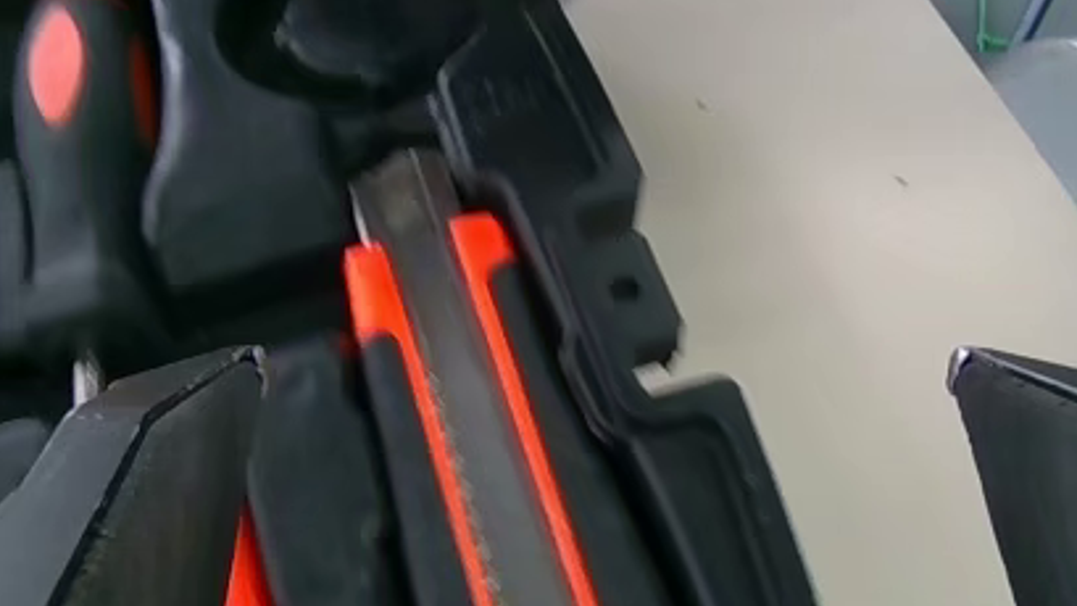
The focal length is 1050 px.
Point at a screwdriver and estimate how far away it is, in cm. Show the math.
Pixel: (88, 117)
Edges: (27, 193), (140, 193)
Span in pixels = 140 - 27 = 113 px
Actual span ≈ 1.9 cm
Distance = focal length · actual span / span in pixels = 1050 · 1.9 / 113 = 17.7 cm
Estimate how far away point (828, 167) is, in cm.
19.5
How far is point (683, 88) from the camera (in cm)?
20.9
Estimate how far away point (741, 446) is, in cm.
14.0
